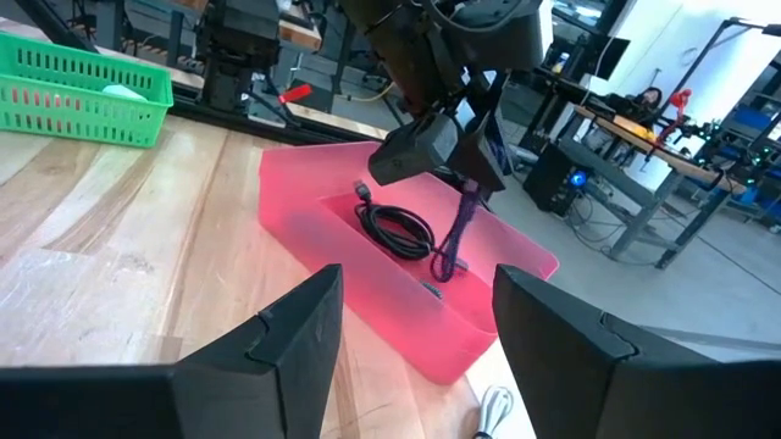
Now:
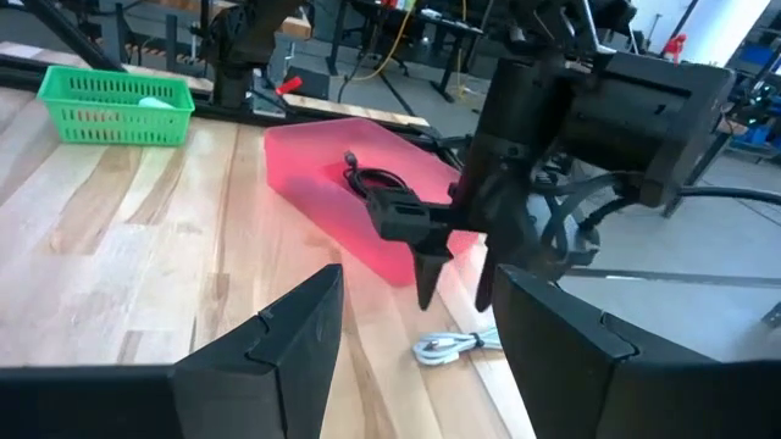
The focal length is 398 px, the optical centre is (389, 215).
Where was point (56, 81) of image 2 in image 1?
[1, 51]
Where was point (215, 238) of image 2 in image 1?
[171, 279]
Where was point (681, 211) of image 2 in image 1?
[676, 265]
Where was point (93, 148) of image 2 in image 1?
[30, 140]
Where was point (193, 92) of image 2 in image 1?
[178, 86]
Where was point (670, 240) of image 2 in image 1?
[664, 294]
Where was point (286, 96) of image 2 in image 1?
[289, 105]
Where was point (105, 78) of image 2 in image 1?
[65, 56]
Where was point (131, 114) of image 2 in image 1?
[88, 101]
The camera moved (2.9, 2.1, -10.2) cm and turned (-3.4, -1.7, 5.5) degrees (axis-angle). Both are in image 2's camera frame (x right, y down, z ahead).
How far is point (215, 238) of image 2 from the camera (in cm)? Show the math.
Match in image 1: (171, 279)
Lens distortion: small
With the camera's turn undone = (171, 279) rotated by (3.4, 1.7, -5.5) degrees = (194, 274)
Parallax in y = 274 - 238 = 36 px
Pixels from centre = 274 - 215 = 59 px
Depth = (focal length * move down - pixels from centre * move ahead) / parallax = (398 * 2.1 - 59 * (-10.2)) / 36 = (835.8 - (-601.8)) / 36 = 1437.6 / 36 = 39.9 cm
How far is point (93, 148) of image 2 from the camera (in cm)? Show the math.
Match in image 1: (30, 140)
Lens distortion: small
With the camera's turn undone = (30, 140) rotated by (3.4, 1.7, -5.5) degrees = (41, 151)
Parallax in x = 41 - 93 = -52 px
Pixels from centre = 41 - 389 = -348 px
Depth = (focal length * move right - pixels from centre * move ahead) / parallax = (398 * 2.9 - (-348) * (-10.2)) / (-52) = (1154.2 - 3549.6) / (-52) = -2395.4 / (-52) = 46.1 cm
